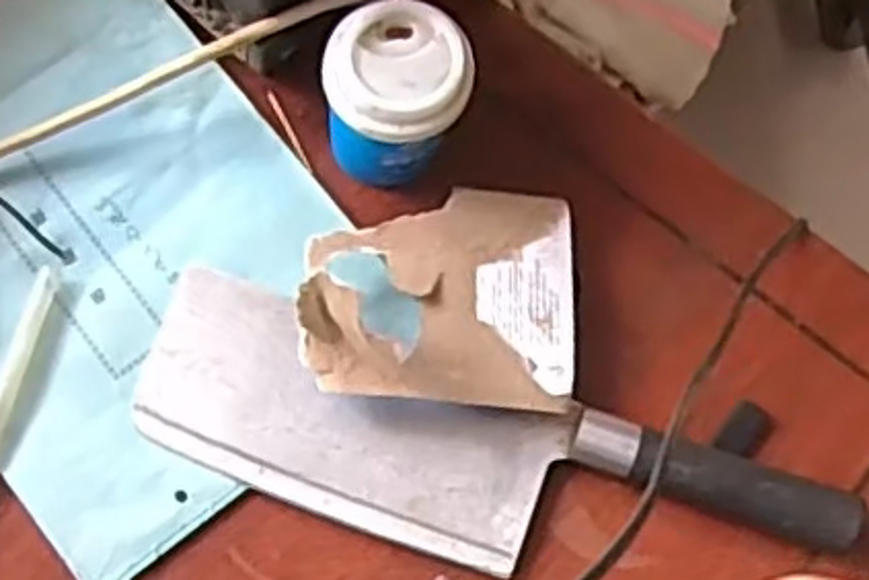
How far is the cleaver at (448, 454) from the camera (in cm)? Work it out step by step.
Endpoints: (170, 311), (851, 547)
Actual span ≈ 30.6 cm
Apparent span = √((851 - 170)² + (547 - 311)²) = 721 px
Focal length ≈ 1150 px
Depth = focal length × actual span / apparent span = 1150 × 30.6 / 721 = 48.8 cm
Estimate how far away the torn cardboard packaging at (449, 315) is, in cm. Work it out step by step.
Endpoints: (299, 297), (572, 297)
Actual span ≈ 11.5 cm
Apparent span = 572 - 299 = 273 px
Depth = focal length × actual span / apparent span = 1150 × 11.5 / 273 = 48.4 cm
